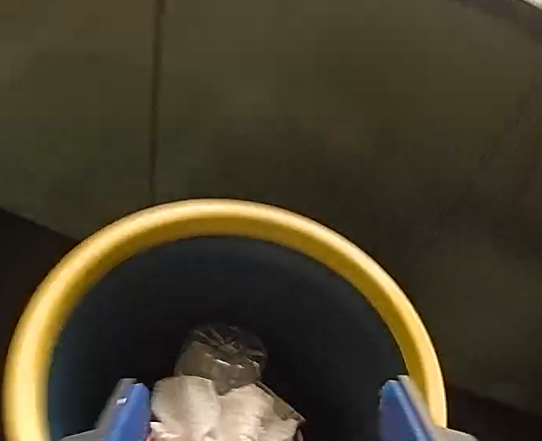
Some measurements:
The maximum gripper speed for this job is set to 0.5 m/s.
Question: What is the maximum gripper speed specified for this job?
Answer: 0.5 m/s

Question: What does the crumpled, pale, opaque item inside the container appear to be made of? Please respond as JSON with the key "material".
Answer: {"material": "paper or tissue"}

Question: How far is the spot at pixel [333, 119] from where the picture was taken? Answer in cm. Tell me briefly.
Answer: The camera is 55.5 cm from the spot at pixel [333, 119].

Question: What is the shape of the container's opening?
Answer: The opening of the container is round.

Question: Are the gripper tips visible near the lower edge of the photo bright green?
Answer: No, the gripper tips are blue rather than green.

